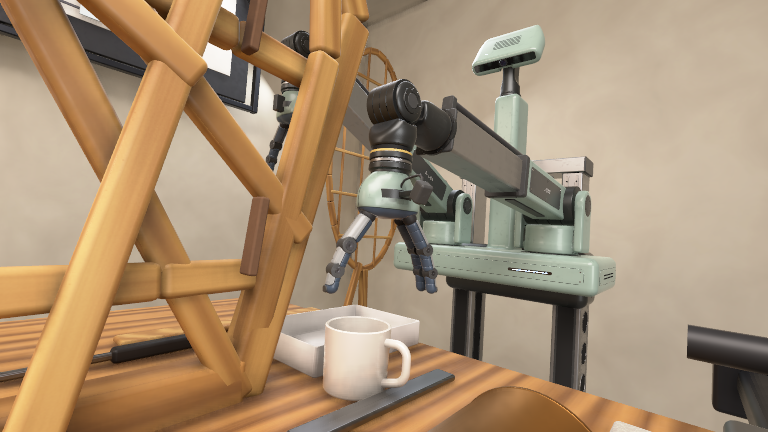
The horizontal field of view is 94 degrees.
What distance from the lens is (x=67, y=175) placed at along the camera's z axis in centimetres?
190.5

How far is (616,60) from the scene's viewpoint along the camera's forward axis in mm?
2179

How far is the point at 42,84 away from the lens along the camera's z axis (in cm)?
182.5

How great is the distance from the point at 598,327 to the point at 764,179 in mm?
1082

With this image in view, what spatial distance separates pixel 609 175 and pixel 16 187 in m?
3.17

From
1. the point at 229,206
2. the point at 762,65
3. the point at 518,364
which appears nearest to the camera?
the point at 762,65

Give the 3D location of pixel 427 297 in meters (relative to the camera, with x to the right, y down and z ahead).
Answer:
(0.351, 0.658, 2.916)

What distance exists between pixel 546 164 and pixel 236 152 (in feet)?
3.37

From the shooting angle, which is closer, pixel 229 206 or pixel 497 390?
pixel 497 390

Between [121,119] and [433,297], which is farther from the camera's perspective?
[433,297]

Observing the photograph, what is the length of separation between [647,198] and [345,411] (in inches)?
88.55

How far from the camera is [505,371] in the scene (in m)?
0.59

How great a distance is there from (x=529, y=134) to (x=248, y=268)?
246.0 cm

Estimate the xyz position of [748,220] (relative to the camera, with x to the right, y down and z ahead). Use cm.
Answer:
(177.9, 2.2, 176.2)

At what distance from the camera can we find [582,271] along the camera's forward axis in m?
0.83

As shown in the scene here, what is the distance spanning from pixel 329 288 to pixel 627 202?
221.8cm

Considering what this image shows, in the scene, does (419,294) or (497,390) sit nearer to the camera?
(497,390)

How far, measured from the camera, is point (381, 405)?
0.42 m

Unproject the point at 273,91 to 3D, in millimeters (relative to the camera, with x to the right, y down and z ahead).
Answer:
(-864, -974, 2823)

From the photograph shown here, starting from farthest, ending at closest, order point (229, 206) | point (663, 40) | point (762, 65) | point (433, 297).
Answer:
point (433, 297) > point (229, 206) > point (663, 40) > point (762, 65)

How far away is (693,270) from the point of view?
6.165ft

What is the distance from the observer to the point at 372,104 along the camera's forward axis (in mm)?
493

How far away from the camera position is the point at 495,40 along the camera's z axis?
119.3 cm
